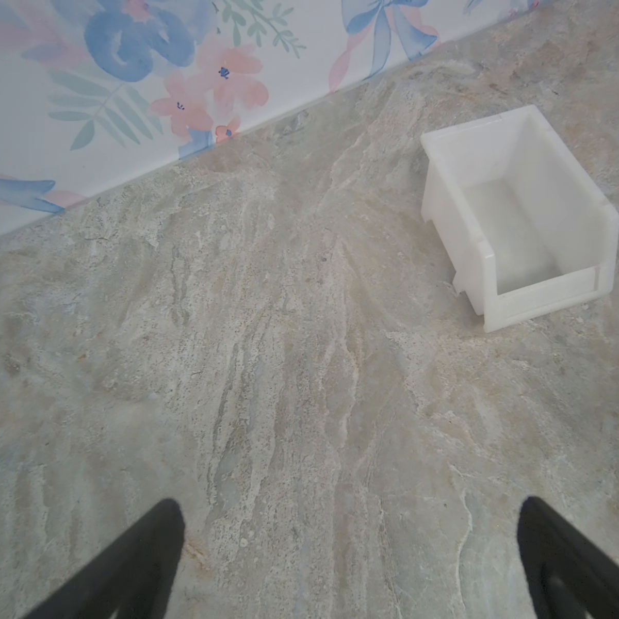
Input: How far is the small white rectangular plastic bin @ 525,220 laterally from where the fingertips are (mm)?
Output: 187 millimetres right, approximately.
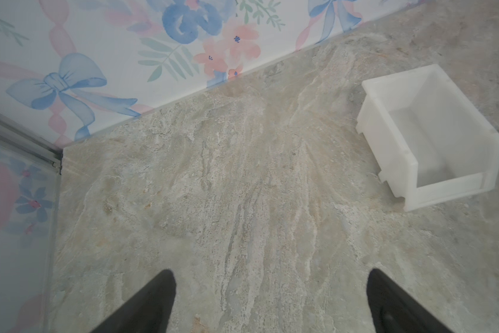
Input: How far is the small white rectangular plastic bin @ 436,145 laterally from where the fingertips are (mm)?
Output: 265 millimetres right, approximately.
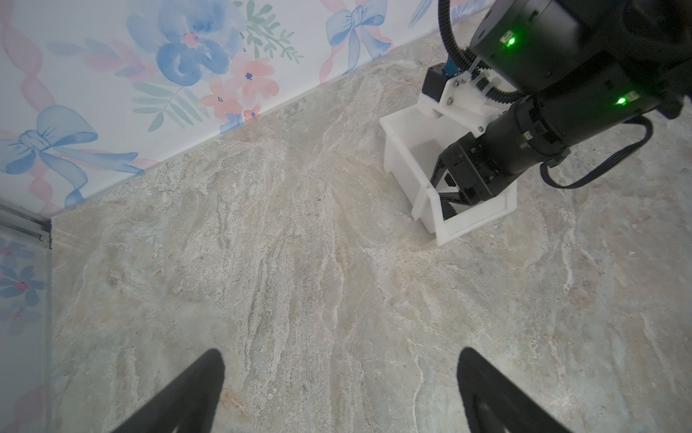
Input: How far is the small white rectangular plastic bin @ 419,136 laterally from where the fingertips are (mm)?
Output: 123 millimetres right, approximately.
